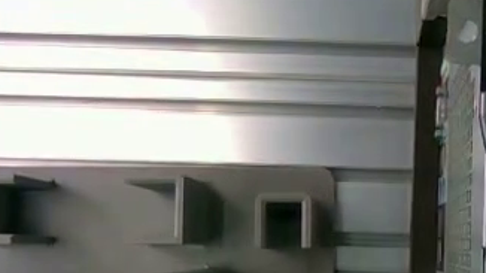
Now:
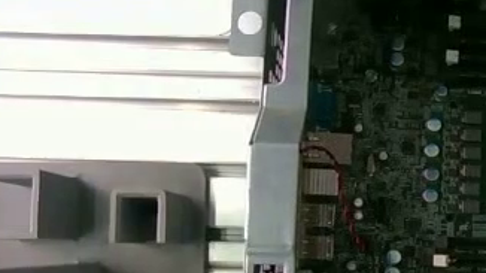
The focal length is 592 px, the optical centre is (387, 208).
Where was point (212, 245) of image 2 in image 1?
[339, 249]
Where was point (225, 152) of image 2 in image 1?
[349, 157]
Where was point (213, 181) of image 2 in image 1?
[341, 185]
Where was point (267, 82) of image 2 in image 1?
[484, 90]
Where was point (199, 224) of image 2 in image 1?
[328, 229]
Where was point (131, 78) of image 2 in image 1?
[257, 82]
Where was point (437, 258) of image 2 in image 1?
out of view
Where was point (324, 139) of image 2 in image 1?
hidden
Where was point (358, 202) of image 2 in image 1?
out of view
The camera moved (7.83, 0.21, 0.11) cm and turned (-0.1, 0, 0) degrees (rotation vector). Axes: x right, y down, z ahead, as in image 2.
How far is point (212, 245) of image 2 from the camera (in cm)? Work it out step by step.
Match in image 1: (339, 249)
Lens distortion: small
Without the rotation = (339, 249) rotated by (0.1, 0, 0) degrees = (339, 248)
Shift in x = 339 - 212 = 127 px
Pixels from centre = 339 - 387 = -48 px
Depth = (focal length · move right - pixels from centre · move ahead) / shift = (592 · 7.83 - (-48) · 0.11) / 127 = (4635.36 - (-5.28)) / 127 = 4640.64 / 127 = 36.5 cm
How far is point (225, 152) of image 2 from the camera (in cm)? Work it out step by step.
Match in image 1: (349, 157)
Lens distortion: small
Without the rotation = (349, 157) rotated by (0.1, 0, 0) degrees = (349, 156)
Shift in x = 349 - 225 = 124 px
Pixels from centre = 349 - 387 = -38 px
Depth = (focal length · move right - pixels from centre · move ahead) / shift = (592 · 7.83 - (-38) · 0.11) / 124 = (4635.36 - (-4.18)) / 124 = 4639.54 / 124 = 37.4 cm
